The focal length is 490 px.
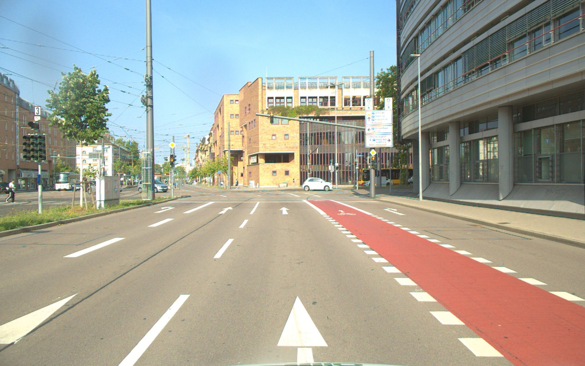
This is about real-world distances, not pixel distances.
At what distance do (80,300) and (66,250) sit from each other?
4589 mm

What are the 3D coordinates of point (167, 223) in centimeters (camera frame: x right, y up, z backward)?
(-434, -138, -1643)

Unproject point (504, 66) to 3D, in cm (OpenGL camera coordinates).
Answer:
(851, 445, -2026)

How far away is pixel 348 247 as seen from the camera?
11.2 metres

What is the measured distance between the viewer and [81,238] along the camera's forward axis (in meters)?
12.2

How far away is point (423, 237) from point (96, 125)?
14.5 metres

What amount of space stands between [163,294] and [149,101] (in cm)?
2581

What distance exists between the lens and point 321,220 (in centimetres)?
1851

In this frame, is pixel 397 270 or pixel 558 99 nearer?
pixel 397 270

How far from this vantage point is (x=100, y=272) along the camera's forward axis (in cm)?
794

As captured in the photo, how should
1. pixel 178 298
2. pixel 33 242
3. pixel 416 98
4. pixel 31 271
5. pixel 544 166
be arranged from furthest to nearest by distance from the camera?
pixel 416 98 → pixel 544 166 → pixel 33 242 → pixel 31 271 → pixel 178 298

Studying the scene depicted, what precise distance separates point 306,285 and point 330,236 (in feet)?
20.0

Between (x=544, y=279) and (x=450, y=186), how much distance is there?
2047cm

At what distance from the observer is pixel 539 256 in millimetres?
10119

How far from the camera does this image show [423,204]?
2622 cm

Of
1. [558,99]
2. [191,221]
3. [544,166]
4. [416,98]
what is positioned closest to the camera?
[191,221]

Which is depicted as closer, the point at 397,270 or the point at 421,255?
the point at 397,270

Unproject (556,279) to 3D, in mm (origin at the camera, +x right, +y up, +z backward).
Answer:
(4066, -1491, -7717)

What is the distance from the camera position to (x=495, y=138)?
962 inches

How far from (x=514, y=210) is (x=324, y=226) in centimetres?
917

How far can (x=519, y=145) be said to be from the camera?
2194cm

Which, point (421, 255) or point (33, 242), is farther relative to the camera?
point (33, 242)

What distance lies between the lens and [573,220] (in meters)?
15.8
